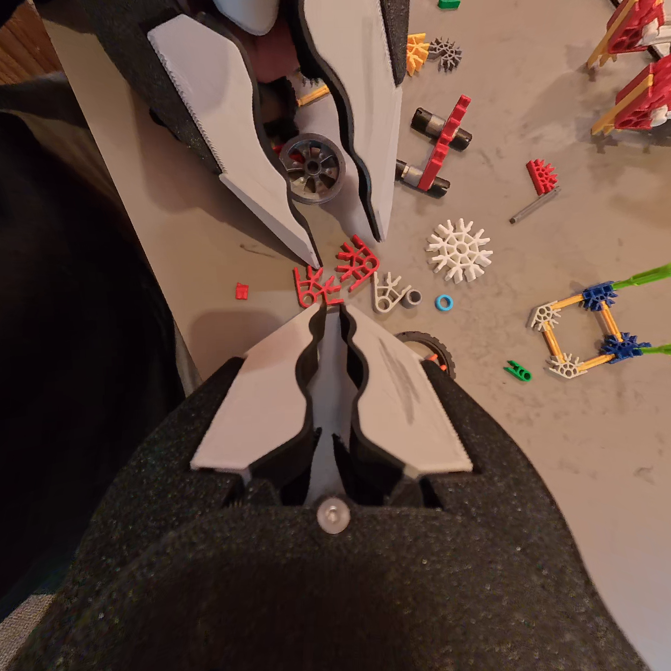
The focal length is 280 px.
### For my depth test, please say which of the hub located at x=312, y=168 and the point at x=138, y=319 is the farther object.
the point at x=138, y=319

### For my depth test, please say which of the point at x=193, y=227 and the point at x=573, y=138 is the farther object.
the point at x=573, y=138

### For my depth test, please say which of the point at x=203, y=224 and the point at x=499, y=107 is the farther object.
the point at x=499, y=107

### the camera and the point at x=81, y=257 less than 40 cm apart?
yes

